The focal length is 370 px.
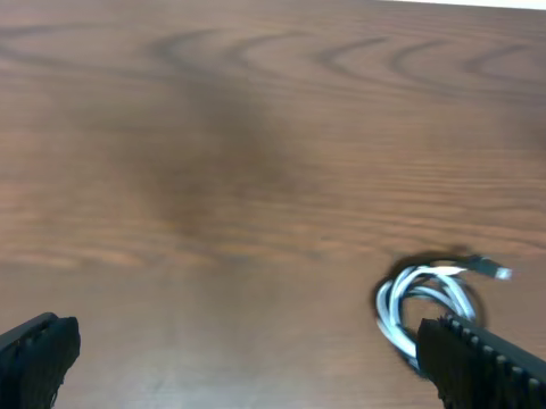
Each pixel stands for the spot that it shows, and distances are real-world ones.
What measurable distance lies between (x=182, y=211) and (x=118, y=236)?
6.6 centimetres

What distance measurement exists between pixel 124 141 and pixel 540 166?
488 millimetres

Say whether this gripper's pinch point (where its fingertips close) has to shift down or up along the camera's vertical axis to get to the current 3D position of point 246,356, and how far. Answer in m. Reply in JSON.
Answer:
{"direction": "down", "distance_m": 0.107}

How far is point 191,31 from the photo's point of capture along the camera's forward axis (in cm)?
44.1

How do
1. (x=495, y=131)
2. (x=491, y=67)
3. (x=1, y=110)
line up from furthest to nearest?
(x=491, y=67) → (x=495, y=131) → (x=1, y=110)

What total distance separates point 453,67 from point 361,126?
0.164m

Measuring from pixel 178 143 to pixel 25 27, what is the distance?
0.231 meters

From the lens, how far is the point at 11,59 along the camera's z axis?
39.2 cm

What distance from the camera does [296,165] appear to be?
40.9 cm

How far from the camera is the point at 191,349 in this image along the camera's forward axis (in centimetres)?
33.6

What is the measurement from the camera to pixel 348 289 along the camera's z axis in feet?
1.238

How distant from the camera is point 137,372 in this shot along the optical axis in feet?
1.056

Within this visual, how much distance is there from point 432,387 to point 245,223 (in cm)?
30.2

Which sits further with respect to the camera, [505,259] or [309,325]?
[505,259]

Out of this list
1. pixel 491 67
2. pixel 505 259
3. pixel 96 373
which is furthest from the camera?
pixel 491 67

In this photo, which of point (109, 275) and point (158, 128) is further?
point (158, 128)

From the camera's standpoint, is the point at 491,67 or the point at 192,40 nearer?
the point at 192,40

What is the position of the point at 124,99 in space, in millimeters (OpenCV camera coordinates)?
(-165, -117, 400)

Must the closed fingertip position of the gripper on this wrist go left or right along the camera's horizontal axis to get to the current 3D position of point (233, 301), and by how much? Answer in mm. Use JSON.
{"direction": "left", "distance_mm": 31}

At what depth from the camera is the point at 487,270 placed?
1.316 ft

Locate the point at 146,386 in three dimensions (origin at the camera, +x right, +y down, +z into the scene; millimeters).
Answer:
(-113, 162, 320)

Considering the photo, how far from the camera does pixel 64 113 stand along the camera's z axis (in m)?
0.383

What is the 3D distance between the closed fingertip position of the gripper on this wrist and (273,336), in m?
0.272

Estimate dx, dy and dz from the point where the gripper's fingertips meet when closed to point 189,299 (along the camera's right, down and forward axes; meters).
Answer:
(-0.073, 0.057, 0.253)

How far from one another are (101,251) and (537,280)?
0.459m

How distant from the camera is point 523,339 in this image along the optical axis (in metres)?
0.393

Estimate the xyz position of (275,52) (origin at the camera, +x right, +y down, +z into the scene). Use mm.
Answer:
(3, -185, 451)
